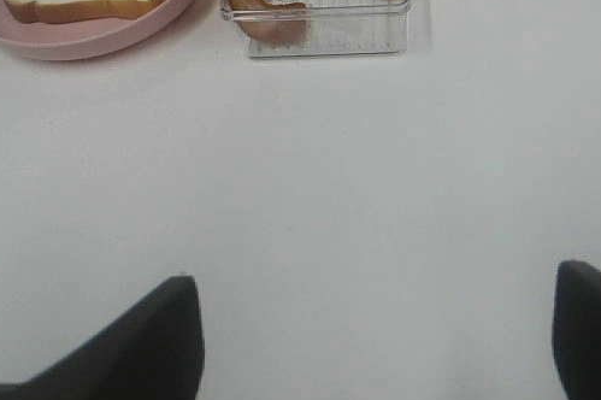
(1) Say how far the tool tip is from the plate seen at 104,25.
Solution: Around 0.426 metres.
